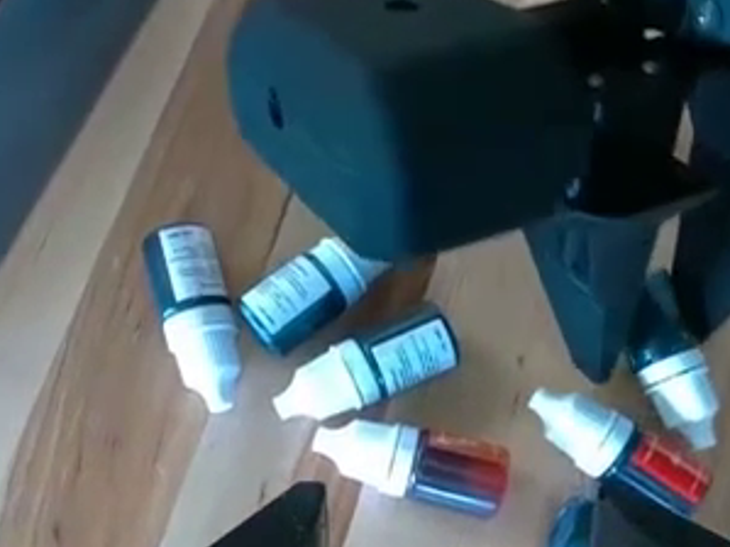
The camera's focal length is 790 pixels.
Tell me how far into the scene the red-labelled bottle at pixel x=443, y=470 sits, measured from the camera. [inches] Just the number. 7.6
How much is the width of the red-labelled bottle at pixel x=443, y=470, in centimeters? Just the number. 1.7
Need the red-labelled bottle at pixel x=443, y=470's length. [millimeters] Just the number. 49
